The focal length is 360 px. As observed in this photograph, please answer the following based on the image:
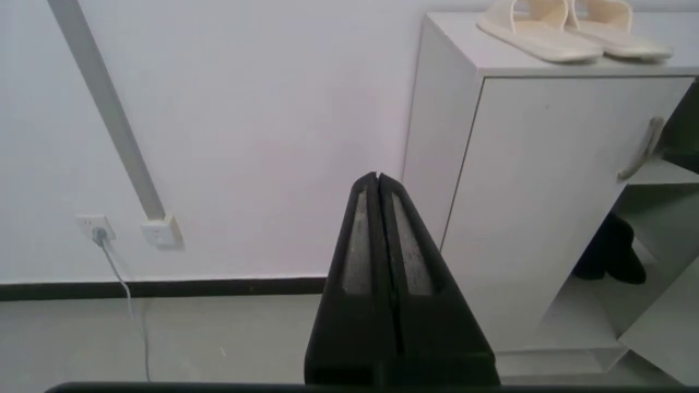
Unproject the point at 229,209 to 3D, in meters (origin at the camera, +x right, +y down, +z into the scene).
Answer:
(-0.260, 0.013, 0.784)

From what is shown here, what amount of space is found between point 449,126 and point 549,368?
2.522 ft

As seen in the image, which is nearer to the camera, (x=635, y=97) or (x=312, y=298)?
(x=635, y=97)

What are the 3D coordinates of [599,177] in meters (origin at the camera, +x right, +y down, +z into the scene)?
(0.340, -0.035, 0.474)

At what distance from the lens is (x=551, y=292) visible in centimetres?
64.5

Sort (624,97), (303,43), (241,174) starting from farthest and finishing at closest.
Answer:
(241,174) → (303,43) → (624,97)

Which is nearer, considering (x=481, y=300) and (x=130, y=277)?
(x=481, y=300)

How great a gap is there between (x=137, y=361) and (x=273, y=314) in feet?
1.083

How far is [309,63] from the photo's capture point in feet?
2.021

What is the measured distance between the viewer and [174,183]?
73.6cm

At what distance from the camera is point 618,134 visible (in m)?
0.434

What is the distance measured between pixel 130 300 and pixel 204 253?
261mm

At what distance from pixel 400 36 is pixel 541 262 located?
1.469 ft

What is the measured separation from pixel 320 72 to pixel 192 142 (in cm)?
28.3

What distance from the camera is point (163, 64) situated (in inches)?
23.57

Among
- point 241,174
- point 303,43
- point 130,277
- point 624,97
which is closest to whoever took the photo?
point 624,97

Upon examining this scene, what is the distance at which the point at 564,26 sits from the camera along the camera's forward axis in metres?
0.445

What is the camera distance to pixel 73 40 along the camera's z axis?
0.560 m

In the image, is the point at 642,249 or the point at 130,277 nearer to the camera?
the point at 642,249

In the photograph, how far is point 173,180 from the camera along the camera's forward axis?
733 millimetres

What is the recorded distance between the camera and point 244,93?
25.10 inches

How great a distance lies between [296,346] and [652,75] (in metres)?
0.834

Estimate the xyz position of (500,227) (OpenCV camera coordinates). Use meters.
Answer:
(0.225, 0.036, 0.520)
